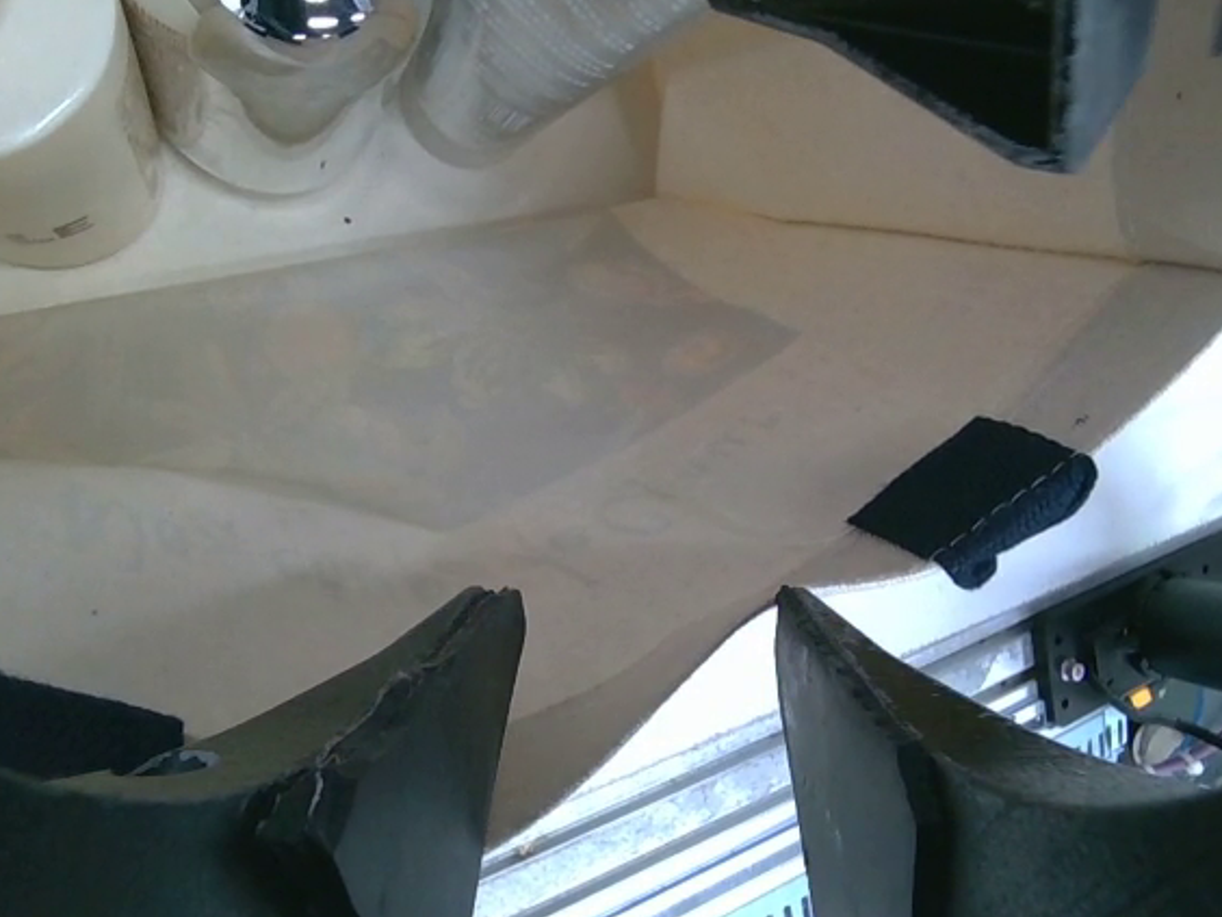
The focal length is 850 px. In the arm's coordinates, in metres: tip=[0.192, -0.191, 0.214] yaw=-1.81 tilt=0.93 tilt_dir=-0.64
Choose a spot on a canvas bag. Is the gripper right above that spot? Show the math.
Canvas bag: pixel (622, 412)
Where the gripper would land: (562, 574)
Error right in the image ≈ 0.039 m
Error up in the image ≈ 0.038 m
Image right, in the arm's axes = (cos(yaw), sin(yaw)) = (cos(-1.81), sin(-1.81)) = (-0.237, -0.972)
Image up, in the arm's axes = (-sin(yaw), cos(yaw)) = (0.972, -0.237)
Move = error right × image right + error up × image up = 0.039 × (-0.237, -0.972) + 0.038 × (0.972, -0.237) = (0.028, -0.047) m
New position = tip + move = (0.192, -0.191) + (0.028, -0.047) = (0.220, -0.238) m
Length of the move = √(0.028² + (-0.047)²) = 0.055 m
Lined up (within 0.02 m)? 0.055 ≥ 0.02, so no
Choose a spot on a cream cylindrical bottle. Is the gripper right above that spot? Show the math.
Cream cylindrical bottle: pixel (55, 165)
Where the gripper would land: (562, 574)
Error right in the image ≈ -0.096 m
Error up in the image ≈ 0.087 m
Image right, in the arm's axes = (cos(yaw), sin(yaw)) = (cos(-1.81), sin(-1.81)) = (-0.237, -0.972)
Image up, in the arm's axes = (-sin(yaw), cos(yaw)) = (0.972, -0.237)
Move = error right × image right + error up × image up = -0.096 × (-0.237, -0.972) + 0.087 × (0.972, -0.237) = (0.107, 0.073) m
New position = tip + move = (0.192, -0.191) + (0.107, 0.073) = (0.299, -0.118) m
Length of the move = √(0.107² + 0.073²) = 0.130 m
Lined up (within 0.02 m)? 0.130 ≥ 0.02, so no
